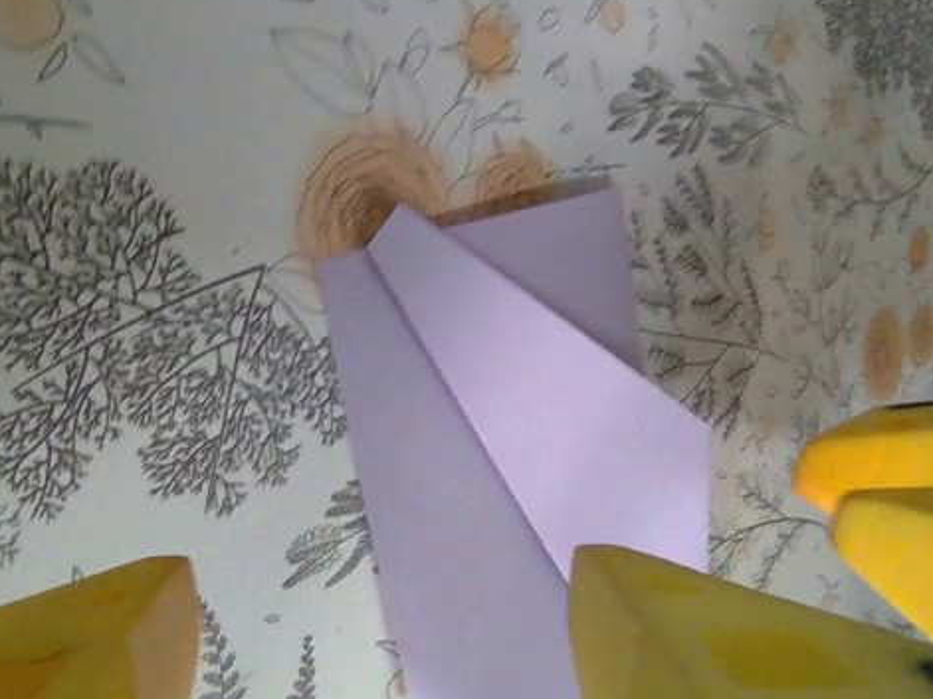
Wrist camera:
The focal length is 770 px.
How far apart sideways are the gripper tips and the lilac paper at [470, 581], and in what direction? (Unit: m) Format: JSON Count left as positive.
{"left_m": -0.022}
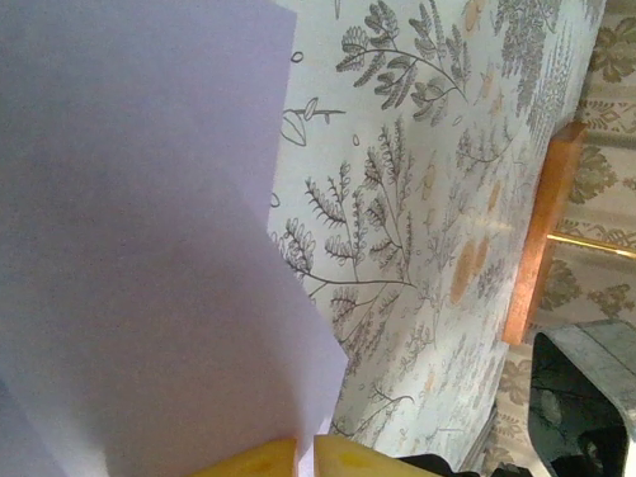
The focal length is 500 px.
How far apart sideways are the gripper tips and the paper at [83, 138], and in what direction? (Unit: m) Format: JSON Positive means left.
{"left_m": 0.030}
